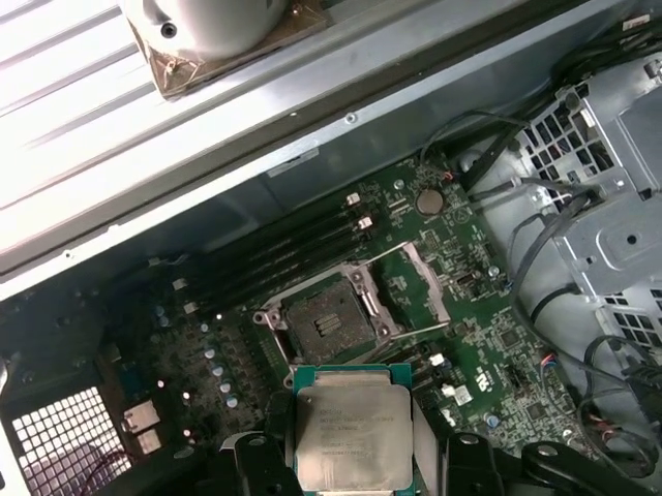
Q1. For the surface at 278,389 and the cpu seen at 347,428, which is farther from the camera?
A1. The surface at 278,389

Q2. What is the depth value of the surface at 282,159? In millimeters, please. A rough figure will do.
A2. ~181 mm

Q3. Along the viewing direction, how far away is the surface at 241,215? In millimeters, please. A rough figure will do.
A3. ~282 mm

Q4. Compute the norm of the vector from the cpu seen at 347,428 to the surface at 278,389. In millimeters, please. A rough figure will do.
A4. ~178 mm

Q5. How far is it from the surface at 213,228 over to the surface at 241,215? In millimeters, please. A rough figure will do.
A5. ~23 mm

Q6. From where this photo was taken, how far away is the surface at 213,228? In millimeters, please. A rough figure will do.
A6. ~287 mm

